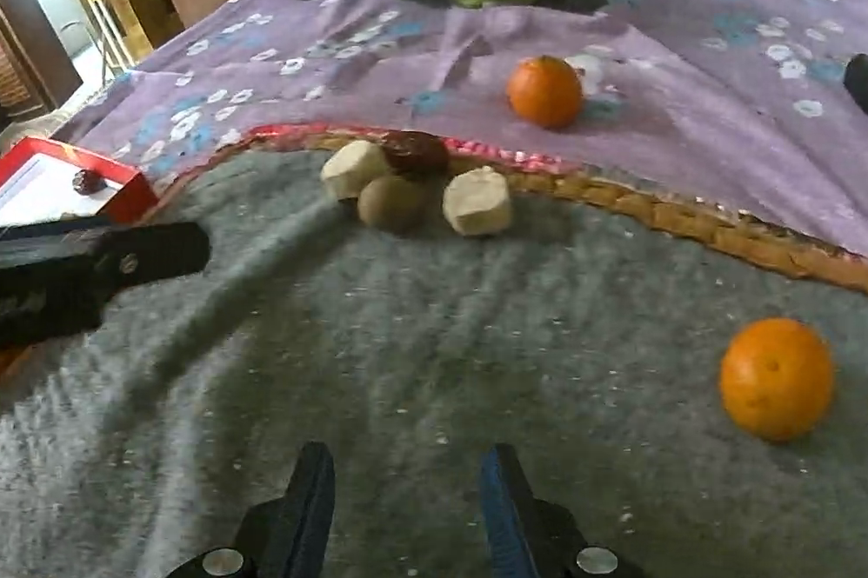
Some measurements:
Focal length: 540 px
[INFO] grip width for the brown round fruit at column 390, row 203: 2.3 centimeters
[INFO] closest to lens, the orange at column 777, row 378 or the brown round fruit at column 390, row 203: The orange
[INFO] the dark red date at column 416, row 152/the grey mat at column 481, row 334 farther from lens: The dark red date
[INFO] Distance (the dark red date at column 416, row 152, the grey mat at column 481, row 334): 8.4 centimeters
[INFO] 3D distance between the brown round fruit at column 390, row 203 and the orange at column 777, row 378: 14.4 centimeters
